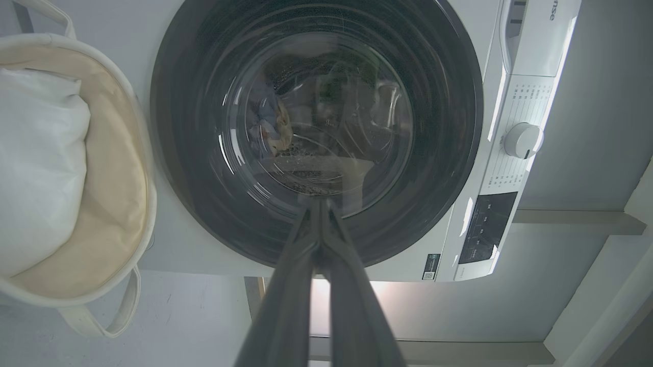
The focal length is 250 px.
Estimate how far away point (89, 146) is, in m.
0.394
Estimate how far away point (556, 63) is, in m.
0.380
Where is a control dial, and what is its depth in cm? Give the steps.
Location: (522, 139)
Edges: (517, 157), (527, 123)
Size in the image = √((527 − 517)² + (157 − 123)²) = 35 px
Actual size ≈ 6.0 cm
Distance from the camera = focal length × actual size ÷ size in the image = 250 × 6.0 ÷ 35 = 42.9 cm
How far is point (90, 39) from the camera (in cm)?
36.5
